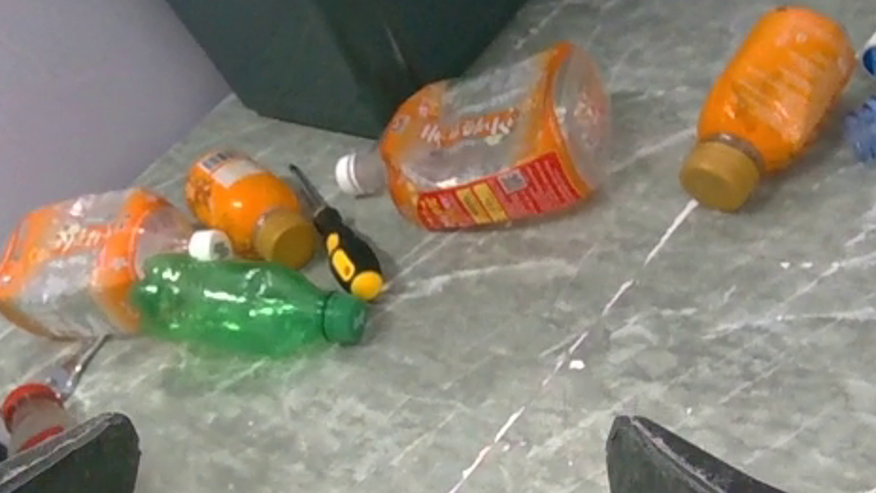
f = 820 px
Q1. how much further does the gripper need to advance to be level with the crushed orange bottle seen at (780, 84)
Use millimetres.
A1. 313 millimetres ahead.

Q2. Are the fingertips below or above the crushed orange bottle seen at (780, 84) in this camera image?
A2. The fingertips appear below the crushed orange bottle seen at (780, 84) in the camera image.

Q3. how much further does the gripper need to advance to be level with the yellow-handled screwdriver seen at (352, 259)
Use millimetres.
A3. 299 millimetres ahead.

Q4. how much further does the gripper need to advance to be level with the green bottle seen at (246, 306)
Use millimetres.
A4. 268 millimetres ahead.

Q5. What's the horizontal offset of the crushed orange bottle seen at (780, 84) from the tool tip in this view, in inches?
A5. 8.4 inches to the right or so.

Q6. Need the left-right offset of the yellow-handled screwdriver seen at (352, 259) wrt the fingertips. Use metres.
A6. 0.029 metres to the left or so.

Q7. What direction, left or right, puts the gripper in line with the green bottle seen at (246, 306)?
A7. Left, judging by the image.

